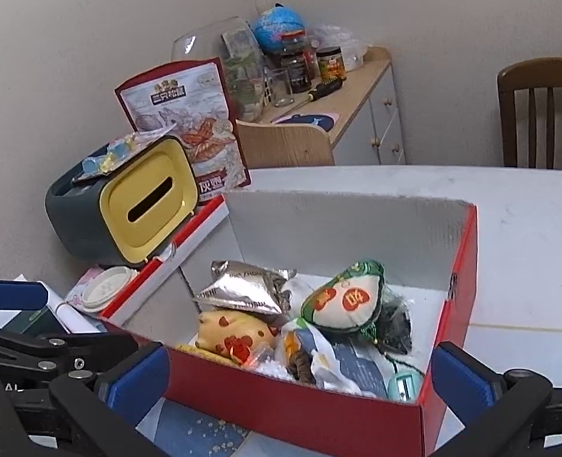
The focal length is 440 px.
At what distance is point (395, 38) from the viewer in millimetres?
1098

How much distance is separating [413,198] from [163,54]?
0.659 metres

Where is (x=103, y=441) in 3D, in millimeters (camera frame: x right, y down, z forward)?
(-30, 35, 64)

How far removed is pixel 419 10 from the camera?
1026mm

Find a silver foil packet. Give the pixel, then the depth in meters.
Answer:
(246, 291), 0.419 meters

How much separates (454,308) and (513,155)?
916mm

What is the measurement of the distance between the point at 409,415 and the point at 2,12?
70.4 centimetres

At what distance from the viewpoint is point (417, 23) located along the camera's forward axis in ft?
3.438

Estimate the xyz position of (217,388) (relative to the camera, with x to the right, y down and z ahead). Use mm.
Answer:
(-47, 117, 311)

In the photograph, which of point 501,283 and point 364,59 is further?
point 364,59

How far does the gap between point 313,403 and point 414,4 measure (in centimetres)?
107.8

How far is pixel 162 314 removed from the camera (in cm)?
41.2

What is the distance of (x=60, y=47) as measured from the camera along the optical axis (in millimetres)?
613

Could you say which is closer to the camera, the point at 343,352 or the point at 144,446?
the point at 144,446

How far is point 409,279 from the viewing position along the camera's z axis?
1.402ft

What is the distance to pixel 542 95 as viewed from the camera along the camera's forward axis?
3.088ft

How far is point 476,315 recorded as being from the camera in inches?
15.04

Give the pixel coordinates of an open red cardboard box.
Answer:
[306,410]

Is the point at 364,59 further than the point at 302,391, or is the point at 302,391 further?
the point at 364,59
